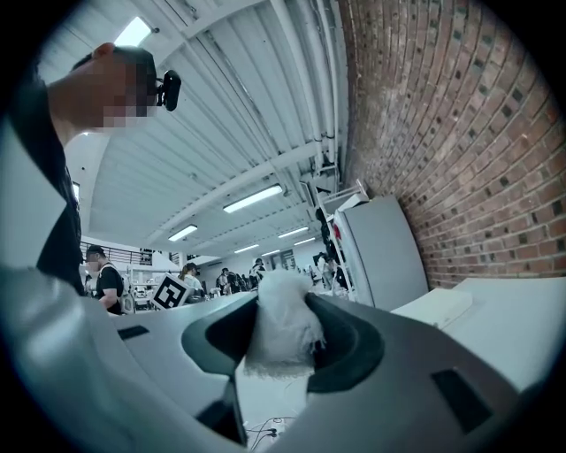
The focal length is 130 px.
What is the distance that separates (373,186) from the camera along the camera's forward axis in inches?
55.65

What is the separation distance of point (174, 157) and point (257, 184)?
1555 millimetres

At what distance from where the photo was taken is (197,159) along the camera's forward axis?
1.715 meters

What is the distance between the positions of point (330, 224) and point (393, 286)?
0.971 metres

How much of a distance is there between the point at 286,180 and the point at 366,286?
2432 mm

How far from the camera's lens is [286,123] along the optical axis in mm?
1599

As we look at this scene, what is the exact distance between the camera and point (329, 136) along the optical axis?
146.9cm

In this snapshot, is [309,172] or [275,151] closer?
[275,151]

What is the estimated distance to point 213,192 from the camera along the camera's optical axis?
2355 millimetres

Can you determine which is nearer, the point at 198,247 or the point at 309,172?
the point at 309,172

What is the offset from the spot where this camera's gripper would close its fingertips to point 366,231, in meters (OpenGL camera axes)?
(0.667, 0.019, -0.862)

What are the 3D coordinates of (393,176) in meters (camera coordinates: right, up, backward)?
(0.989, 0.462, -0.967)

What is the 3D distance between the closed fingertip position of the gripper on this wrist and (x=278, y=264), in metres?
4.733

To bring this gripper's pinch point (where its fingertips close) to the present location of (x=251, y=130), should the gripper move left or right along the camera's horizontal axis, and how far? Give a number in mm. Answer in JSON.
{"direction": "left", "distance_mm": 439}

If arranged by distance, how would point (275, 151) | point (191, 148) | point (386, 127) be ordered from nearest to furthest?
point (386, 127) → point (191, 148) → point (275, 151)

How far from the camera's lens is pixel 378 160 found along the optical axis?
1109mm

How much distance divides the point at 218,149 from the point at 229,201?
127.6 cm

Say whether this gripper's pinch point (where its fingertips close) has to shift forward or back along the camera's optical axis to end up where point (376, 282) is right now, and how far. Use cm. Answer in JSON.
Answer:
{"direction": "forward", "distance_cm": 74.7}

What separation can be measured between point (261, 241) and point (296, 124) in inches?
136.32

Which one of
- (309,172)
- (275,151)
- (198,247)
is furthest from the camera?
(198,247)

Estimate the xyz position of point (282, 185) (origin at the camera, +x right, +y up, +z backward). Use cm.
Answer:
(-3.8, 83.6, -257.8)

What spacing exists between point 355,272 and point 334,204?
1.026 m

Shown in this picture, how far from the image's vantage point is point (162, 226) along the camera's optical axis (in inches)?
110.23

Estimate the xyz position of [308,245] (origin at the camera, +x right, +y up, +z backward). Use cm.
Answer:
(84.1, -65.0, -461.9)

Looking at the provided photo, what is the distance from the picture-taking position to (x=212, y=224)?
3.486 m

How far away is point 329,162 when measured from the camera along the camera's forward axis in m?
2.039

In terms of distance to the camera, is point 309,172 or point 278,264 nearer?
point 309,172
